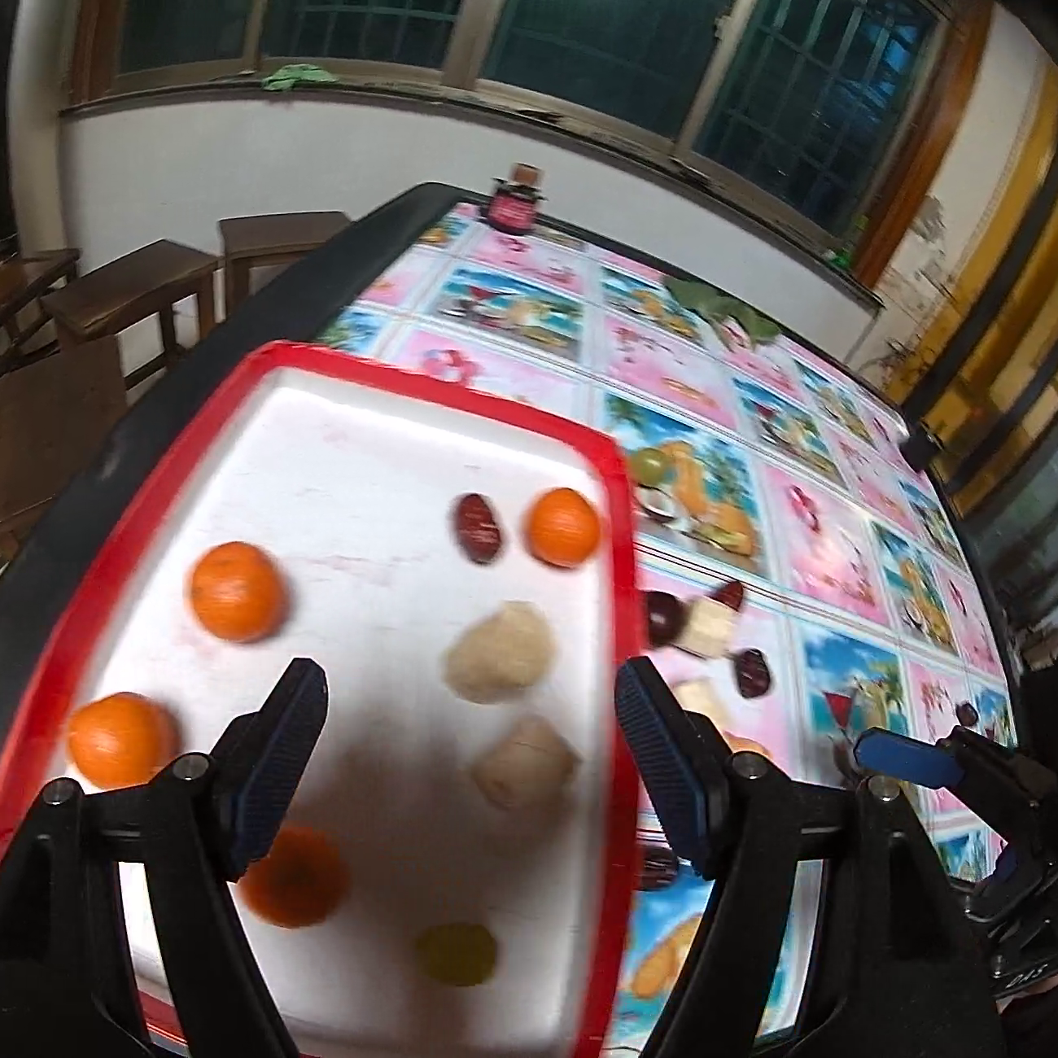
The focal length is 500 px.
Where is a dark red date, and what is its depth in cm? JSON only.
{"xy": [476, 530], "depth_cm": 21.4}
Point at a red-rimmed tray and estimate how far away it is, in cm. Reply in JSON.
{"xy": [347, 362], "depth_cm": 25.4}
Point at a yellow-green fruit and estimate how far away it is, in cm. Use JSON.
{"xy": [456, 954], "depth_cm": 11.2}
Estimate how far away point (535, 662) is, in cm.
16.5
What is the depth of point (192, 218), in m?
1.192
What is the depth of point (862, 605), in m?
0.290
